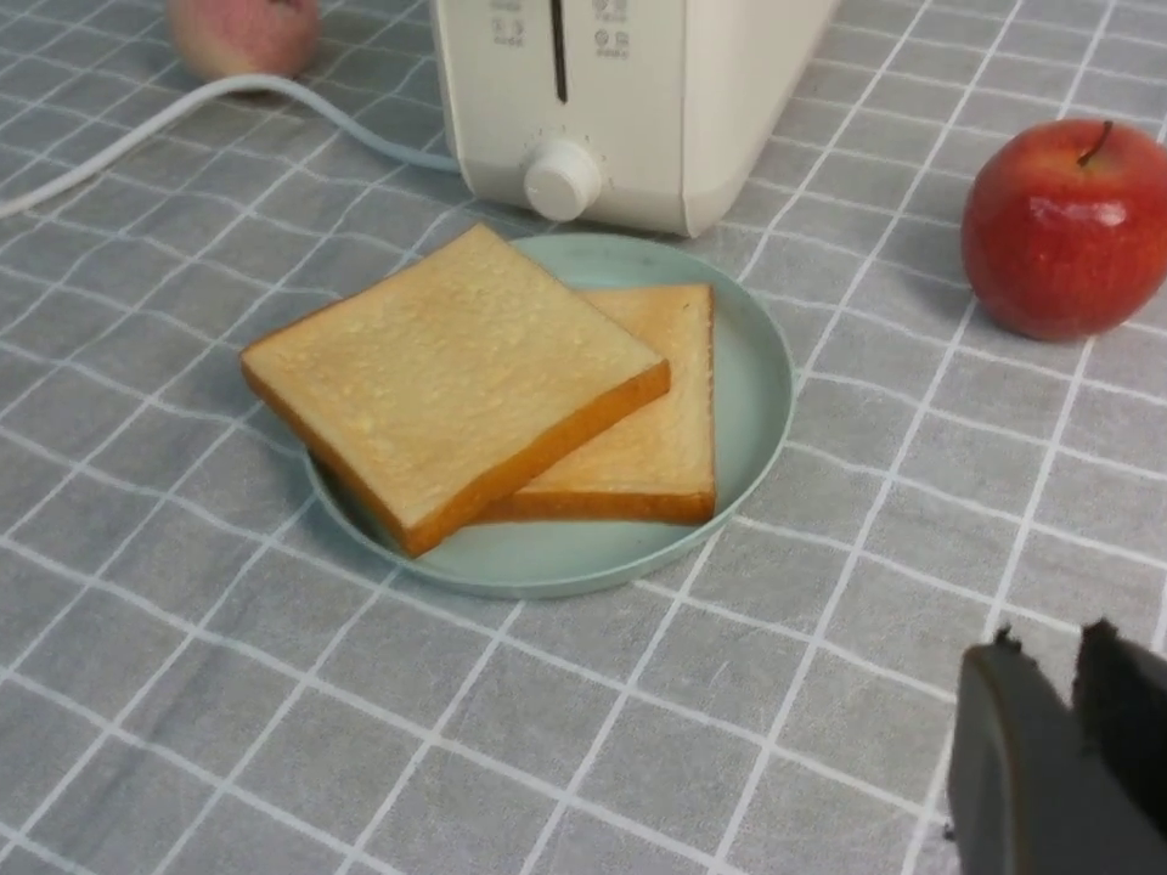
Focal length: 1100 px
Find the true width of the slice at column 456, row 374. 11.6 cm
